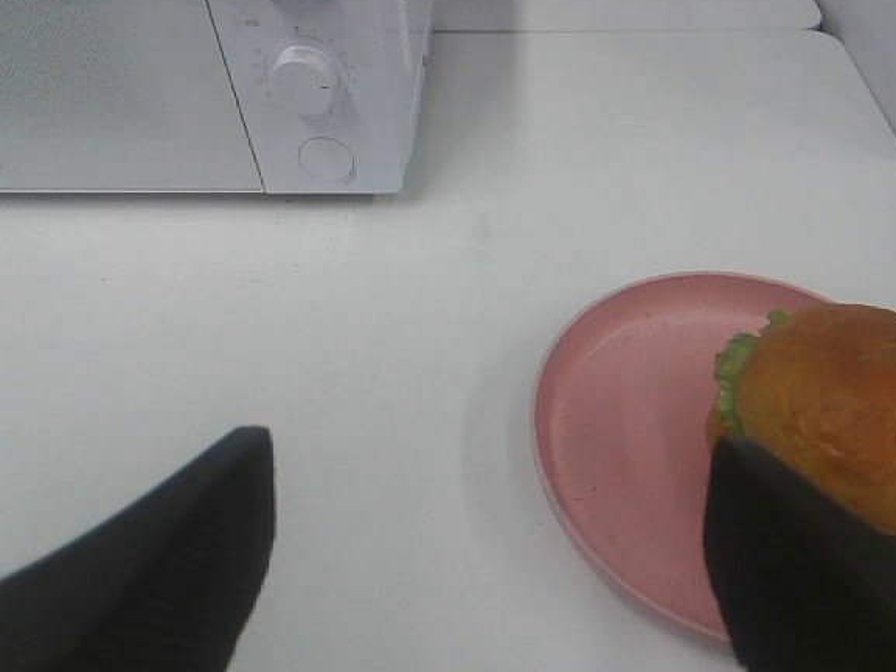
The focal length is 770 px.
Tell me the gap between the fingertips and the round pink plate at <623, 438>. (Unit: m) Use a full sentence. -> Measured from the fingertips, the round pink plate at <623, 438> is 0.29 m away.
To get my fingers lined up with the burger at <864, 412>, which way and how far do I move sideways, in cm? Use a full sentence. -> Laterally, the burger at <864, 412> lies away from the gripper tips by 14 cm to the right.
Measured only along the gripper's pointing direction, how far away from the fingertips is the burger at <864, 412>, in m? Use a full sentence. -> To be level with the burger at <864, 412>, the gripper must still advance 0.14 m.
